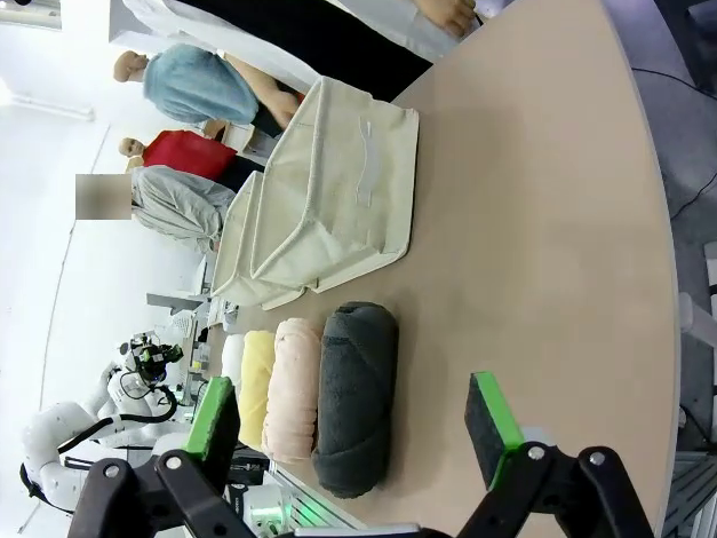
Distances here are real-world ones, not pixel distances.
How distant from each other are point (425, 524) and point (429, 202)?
346 millimetres

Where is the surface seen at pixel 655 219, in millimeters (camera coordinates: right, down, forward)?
(198, -34, 226)

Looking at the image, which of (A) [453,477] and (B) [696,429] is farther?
(B) [696,429]

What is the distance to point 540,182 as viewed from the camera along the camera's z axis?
12.88 inches

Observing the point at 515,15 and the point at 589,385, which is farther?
the point at 515,15

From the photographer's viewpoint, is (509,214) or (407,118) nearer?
(509,214)

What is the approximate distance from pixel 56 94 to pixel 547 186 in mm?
4917

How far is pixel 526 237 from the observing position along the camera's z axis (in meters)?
0.33

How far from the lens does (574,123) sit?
0.30 m

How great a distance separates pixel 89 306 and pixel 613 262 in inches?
190.05

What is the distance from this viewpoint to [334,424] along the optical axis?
1.325ft

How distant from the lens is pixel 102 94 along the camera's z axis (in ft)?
11.40

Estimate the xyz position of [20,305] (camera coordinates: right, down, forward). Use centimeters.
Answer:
(-370.2, 37.2, 344.6)

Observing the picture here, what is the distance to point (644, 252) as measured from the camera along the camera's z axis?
230mm

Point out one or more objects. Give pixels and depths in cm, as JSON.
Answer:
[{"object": "grey towel", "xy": [353, 395], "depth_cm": 40.4}]

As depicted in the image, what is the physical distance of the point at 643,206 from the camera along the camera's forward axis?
0.775ft

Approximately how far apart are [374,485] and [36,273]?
4.75m

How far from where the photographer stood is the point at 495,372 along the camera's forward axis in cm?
32.5
